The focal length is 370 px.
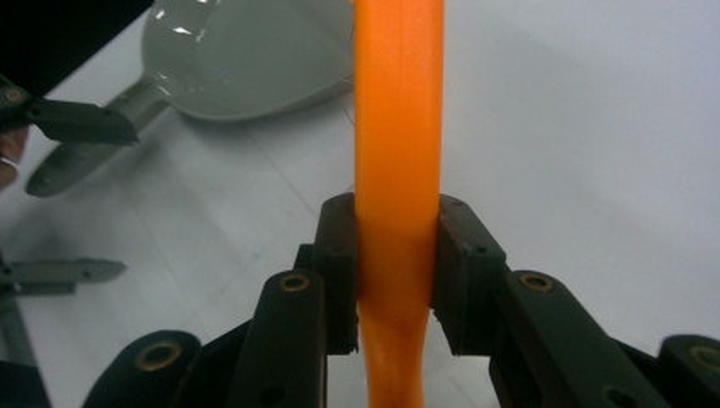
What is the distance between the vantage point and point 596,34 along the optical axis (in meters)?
0.196

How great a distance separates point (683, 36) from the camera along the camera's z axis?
0.602ft

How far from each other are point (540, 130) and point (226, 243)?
7.41 inches

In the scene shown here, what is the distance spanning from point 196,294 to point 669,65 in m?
0.282

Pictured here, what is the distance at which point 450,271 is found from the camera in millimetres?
83

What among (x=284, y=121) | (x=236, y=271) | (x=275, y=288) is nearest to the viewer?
(x=275, y=288)

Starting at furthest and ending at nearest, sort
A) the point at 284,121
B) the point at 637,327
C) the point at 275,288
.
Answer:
the point at 284,121, the point at 637,327, the point at 275,288

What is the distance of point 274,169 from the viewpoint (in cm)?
23.0

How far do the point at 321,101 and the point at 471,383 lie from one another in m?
0.171

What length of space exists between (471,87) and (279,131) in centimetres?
11.9

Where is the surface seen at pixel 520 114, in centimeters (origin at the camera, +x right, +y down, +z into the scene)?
(8.6, -4.7, 19.5)

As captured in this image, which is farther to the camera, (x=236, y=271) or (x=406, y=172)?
(x=236, y=271)

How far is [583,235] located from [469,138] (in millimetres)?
73

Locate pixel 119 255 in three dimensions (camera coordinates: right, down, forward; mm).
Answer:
(-158, 35, 242)

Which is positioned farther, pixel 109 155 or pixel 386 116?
pixel 109 155

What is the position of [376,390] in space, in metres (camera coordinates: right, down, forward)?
(0.005, 0.055, 0.109)

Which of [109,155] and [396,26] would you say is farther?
[109,155]

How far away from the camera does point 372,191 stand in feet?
0.297

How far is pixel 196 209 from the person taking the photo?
0.237 m

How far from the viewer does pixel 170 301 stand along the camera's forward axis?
8.77 inches

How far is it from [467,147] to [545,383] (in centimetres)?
16.0

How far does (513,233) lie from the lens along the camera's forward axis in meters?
0.180

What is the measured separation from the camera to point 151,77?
0.764ft
